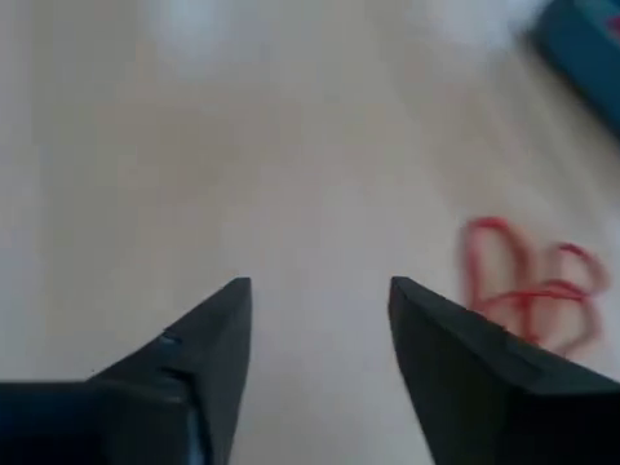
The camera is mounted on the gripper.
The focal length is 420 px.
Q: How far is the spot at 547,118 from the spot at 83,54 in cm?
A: 28.1 cm
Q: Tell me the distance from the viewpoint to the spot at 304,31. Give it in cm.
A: 26.1 cm
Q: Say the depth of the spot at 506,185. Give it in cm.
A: 24.9 cm
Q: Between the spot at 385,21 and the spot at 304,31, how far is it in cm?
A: 5.8 cm
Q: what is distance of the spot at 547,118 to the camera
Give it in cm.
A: 27.6 cm
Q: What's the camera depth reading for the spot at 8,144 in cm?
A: 18.8 cm
